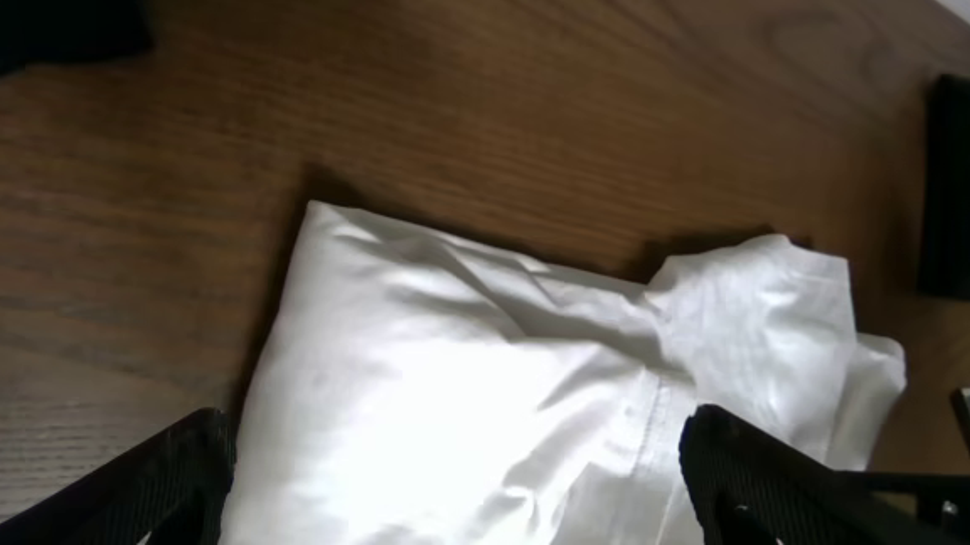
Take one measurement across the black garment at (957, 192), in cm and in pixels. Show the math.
Physical span ≈ 19.9 cm
Opposite edges: (957, 78), (957, 296)
Span in pixels = 296 − 78 = 218 px
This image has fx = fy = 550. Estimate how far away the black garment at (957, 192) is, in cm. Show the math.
Distance = focal length × physical span ÷ span in pixels = 550 × 19.9 ÷ 218 = 50.2 cm
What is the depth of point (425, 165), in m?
0.256
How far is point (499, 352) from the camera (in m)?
0.223
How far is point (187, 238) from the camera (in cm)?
20.9
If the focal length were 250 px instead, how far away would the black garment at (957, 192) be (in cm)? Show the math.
Distance = focal length × physical span ÷ span in pixels = 250 × 19.9 ÷ 218 = 22.8 cm
